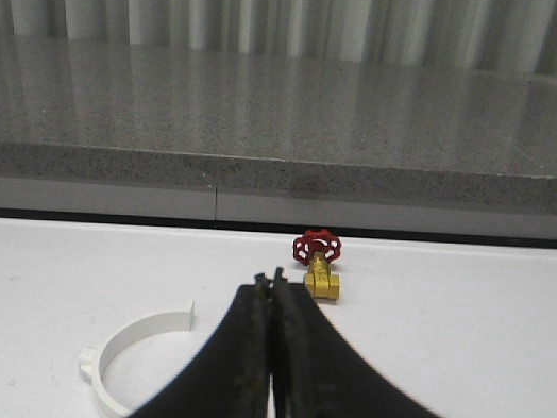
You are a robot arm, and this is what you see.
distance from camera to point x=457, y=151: 25.2in
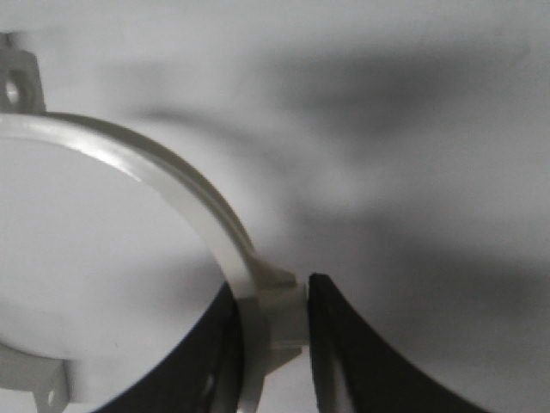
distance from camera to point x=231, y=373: 3.3in
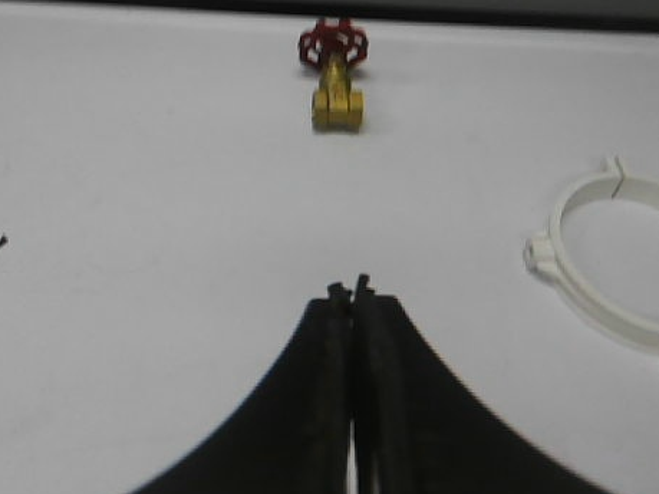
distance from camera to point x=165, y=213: 17.0in
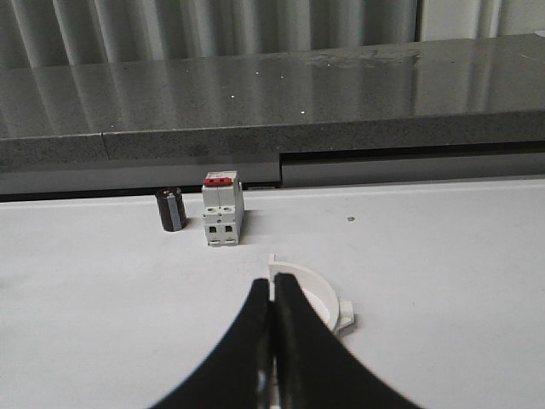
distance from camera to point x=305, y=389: 2.6in
